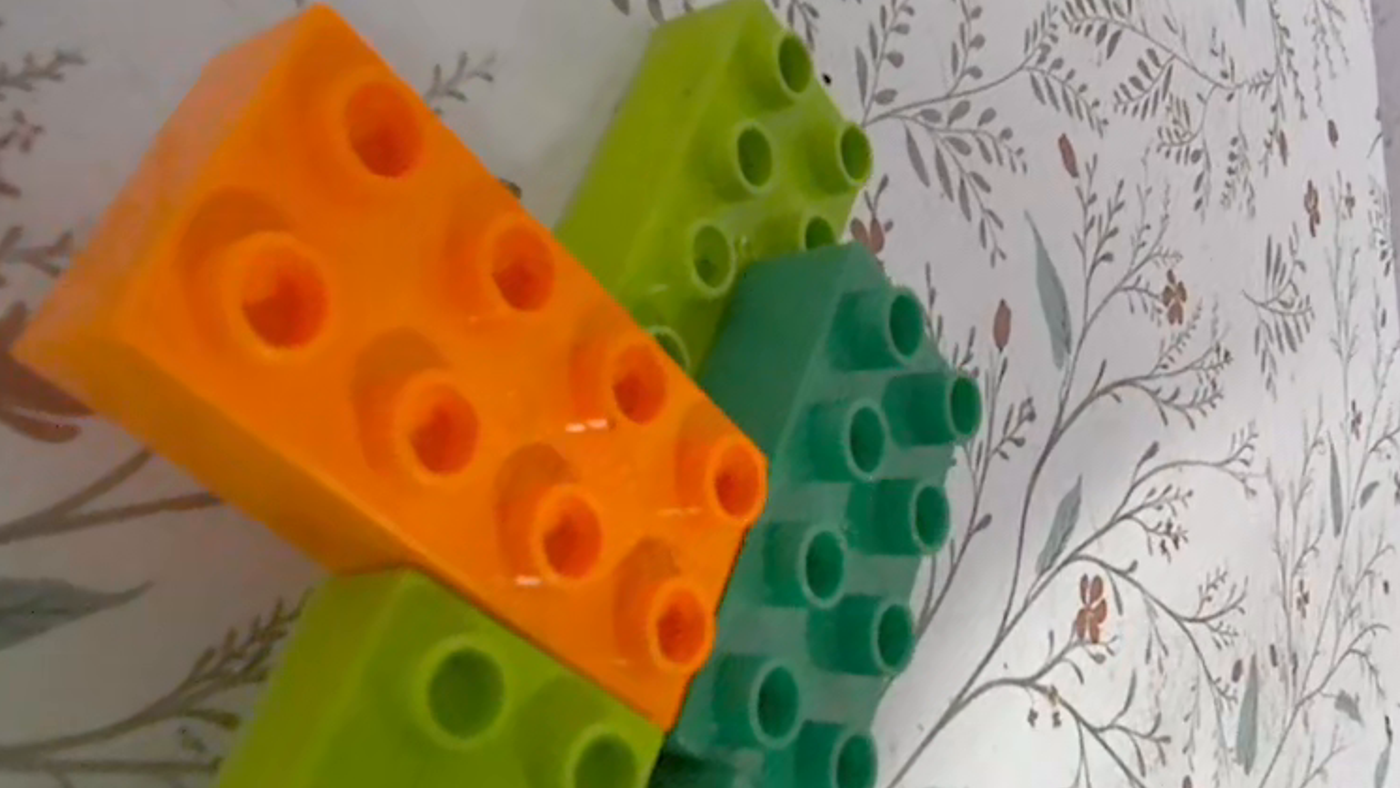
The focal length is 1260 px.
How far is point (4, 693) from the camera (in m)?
0.111
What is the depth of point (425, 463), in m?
0.109
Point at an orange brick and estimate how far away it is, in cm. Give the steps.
Location: (322, 313)
Edge pixels: (323, 562), (550, 235)
Size in the image = √((550 - 323)² + (562 - 235)²) = 398 px
Physical size ≈ 3.4 cm
Distance = focal length × physical size / size in the image = 1260 × 3.4 / 398 = 10.8 cm
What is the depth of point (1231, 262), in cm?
36.5
